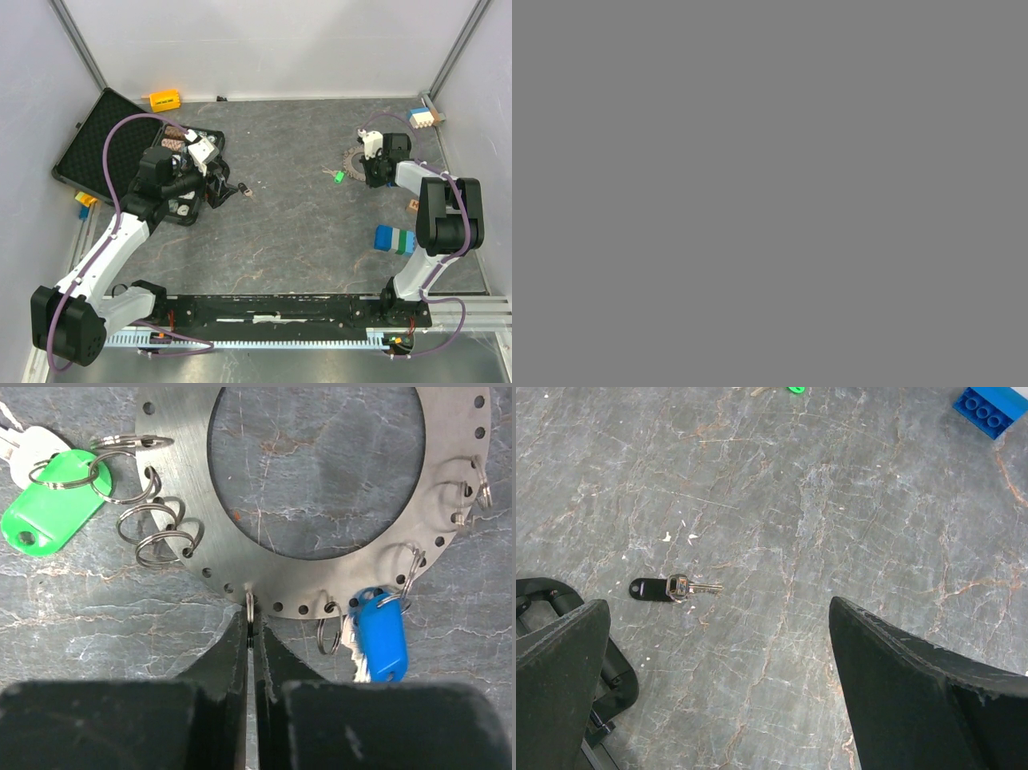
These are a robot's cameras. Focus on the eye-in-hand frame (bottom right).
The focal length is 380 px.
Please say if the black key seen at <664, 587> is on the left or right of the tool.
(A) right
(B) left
B
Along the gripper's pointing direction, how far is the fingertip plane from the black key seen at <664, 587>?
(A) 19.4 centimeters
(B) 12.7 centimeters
B
